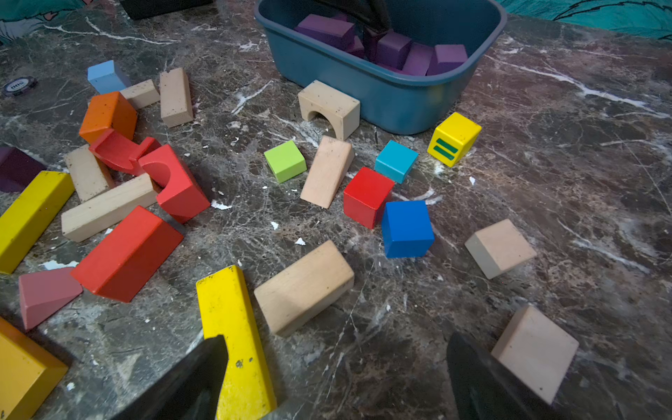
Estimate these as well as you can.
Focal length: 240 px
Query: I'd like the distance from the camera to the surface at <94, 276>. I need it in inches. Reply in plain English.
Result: The camera is separated from the surface at <94, 276> by 6.3 inches.
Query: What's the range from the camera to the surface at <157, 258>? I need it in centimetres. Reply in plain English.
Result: From the viewpoint of this photo, the surface at <157, 258> is 18.6 centimetres away.
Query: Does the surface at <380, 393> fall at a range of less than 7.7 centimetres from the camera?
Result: No.
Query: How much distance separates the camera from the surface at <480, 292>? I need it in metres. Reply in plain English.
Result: From the lens, the surface at <480, 292> is about 0.170 metres away.
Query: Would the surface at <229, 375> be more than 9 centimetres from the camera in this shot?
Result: Yes.
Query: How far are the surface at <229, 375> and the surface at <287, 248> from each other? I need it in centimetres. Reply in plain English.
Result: The vector from the surface at <229, 375> to the surface at <287, 248> has a length of 8.7 centimetres.
